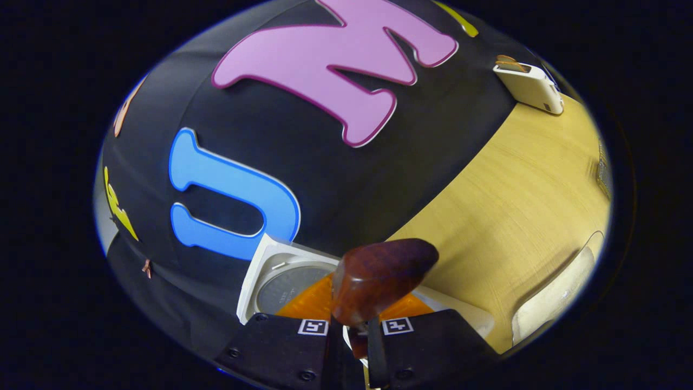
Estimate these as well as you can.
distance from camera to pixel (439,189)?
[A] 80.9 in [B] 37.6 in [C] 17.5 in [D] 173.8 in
[C] 17.5 in
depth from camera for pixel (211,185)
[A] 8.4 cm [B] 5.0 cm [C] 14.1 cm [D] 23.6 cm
[D] 23.6 cm
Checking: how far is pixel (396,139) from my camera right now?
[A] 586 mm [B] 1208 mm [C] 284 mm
[C] 284 mm
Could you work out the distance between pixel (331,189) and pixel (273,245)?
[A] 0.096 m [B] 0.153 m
[B] 0.153 m
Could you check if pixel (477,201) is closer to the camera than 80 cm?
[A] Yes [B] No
[A] Yes
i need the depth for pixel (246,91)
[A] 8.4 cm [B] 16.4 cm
[B] 16.4 cm
